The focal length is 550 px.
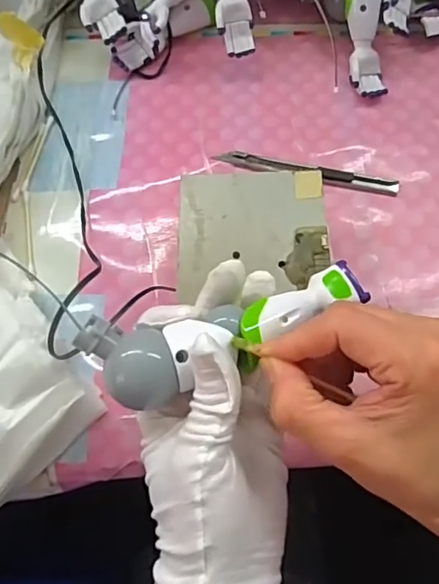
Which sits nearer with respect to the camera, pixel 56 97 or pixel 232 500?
pixel 232 500

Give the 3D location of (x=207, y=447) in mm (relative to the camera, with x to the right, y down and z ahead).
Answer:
(-5, 66, 243)

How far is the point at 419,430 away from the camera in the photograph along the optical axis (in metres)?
0.218

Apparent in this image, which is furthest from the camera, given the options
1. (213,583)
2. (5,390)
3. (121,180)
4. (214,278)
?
(121,180)

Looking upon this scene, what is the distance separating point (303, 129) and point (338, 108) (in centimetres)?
3.6

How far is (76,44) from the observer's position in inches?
18.65

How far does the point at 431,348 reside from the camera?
0.214m

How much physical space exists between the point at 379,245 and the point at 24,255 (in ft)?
0.833

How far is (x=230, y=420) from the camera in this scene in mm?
247

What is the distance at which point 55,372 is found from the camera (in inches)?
13.29

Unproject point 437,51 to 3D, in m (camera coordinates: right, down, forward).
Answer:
(0.187, -0.206, 0.444)

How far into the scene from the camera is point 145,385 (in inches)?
10.16

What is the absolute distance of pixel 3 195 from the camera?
0.423m

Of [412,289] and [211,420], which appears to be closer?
[211,420]

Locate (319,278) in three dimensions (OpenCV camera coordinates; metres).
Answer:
(0.053, -0.007, 0.289)

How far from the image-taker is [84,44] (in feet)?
1.555

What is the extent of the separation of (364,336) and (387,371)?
0.053ft

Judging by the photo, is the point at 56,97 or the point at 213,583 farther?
the point at 56,97

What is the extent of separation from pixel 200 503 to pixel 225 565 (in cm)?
3.0

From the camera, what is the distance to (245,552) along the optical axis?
252 mm

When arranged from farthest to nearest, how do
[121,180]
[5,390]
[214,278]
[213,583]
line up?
[121,180] > [5,390] > [214,278] > [213,583]

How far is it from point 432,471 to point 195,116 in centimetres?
31.9

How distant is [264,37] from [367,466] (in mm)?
375
